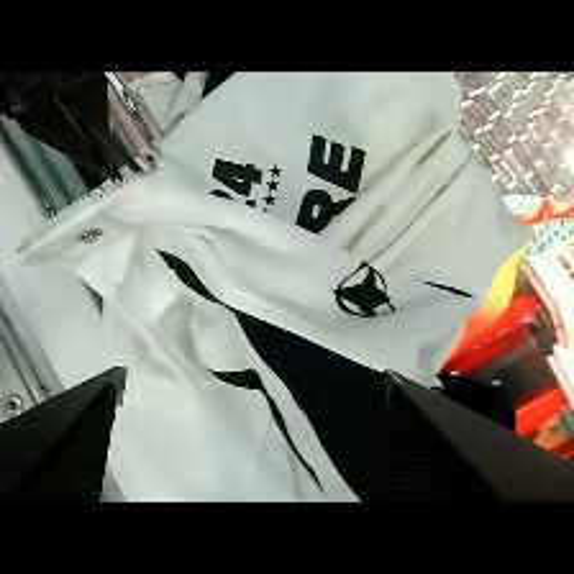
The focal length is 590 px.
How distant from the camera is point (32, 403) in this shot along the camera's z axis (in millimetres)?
515

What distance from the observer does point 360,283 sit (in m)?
0.370

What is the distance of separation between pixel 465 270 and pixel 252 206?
15.5 centimetres

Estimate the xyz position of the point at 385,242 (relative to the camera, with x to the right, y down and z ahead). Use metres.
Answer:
(0.095, -0.053, 0.408)

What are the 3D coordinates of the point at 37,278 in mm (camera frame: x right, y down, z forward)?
(-187, -36, 519)

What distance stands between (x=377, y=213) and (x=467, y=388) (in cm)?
13.2

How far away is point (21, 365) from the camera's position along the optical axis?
517 mm

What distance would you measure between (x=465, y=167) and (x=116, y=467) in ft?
1.187

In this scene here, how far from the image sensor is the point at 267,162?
0.406m

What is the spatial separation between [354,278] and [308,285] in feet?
0.108

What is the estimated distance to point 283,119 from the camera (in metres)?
0.412

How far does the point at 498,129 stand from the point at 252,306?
0.868ft

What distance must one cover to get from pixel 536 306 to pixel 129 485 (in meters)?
0.360

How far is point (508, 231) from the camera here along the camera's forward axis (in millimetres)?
412

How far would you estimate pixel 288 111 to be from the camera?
414 millimetres

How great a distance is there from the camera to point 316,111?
415 mm

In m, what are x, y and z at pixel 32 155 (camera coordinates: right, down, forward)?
(-0.191, -0.144, 0.518)

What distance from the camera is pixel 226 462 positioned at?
1.563 feet
